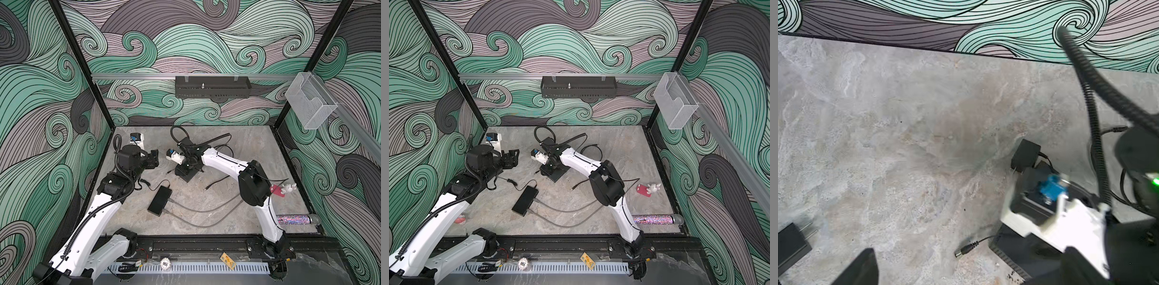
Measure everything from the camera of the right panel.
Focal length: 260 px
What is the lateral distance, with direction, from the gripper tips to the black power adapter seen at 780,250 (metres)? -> Something like 0.216 metres to the left.
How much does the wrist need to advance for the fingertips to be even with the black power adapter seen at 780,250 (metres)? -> 0.138 metres forward.
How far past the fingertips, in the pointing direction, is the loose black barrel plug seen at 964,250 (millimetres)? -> Looks like 171 millimetres.
